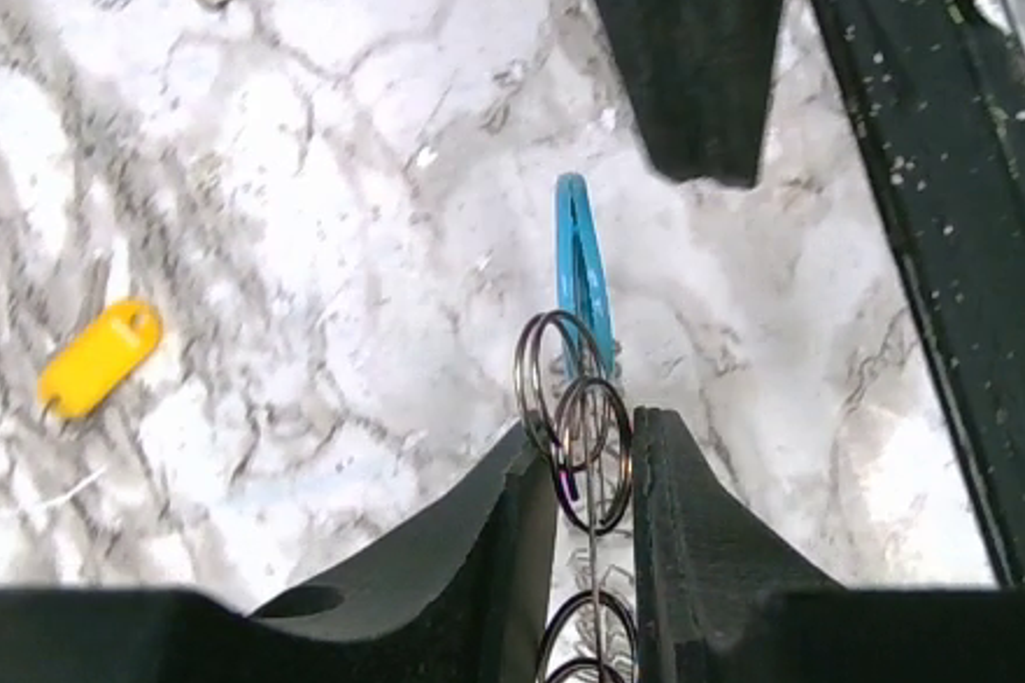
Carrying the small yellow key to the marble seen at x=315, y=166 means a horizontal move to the right in the frame.
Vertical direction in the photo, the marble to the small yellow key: down.
